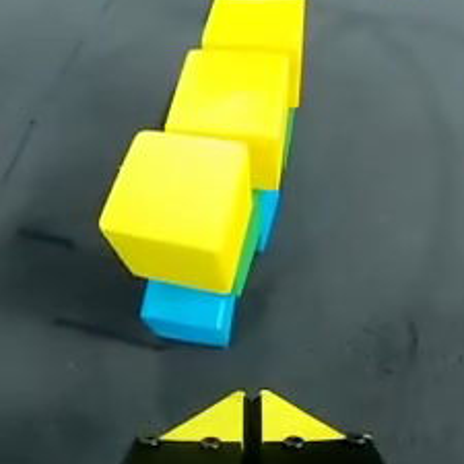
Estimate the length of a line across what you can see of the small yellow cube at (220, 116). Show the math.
Real span ≈ 3.1 cm
Edges: (170, 113), (286, 122)
Span in pixels = √((286 − 170)² + (122 − 113)²) = 116 px
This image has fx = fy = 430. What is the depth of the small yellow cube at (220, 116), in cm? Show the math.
Depth = focal length × real span ÷ span in pixels = 430 × 3.1 ÷ 116 = 11.5 cm
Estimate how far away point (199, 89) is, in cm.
11.4
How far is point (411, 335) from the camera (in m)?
0.168
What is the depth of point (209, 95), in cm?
11.3
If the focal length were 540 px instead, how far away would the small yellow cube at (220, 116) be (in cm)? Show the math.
Depth = focal length × real span ÷ span in pixels = 540 × 3.1 ÷ 116 = 14.4 cm
